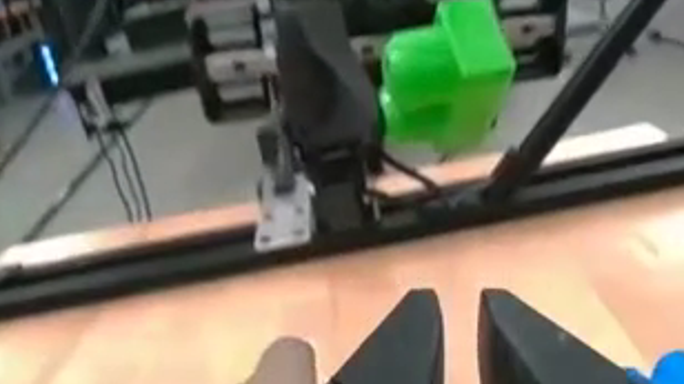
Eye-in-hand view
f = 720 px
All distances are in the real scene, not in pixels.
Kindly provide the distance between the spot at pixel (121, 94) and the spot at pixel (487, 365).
About 1.060 meters
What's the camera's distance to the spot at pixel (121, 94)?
About 1.082 meters
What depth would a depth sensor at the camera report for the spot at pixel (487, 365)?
About 0.094 meters
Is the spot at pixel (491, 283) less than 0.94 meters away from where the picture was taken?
Yes
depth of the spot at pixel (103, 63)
About 1.074 meters
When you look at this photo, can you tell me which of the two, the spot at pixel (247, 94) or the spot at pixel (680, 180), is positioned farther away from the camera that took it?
The spot at pixel (680, 180)
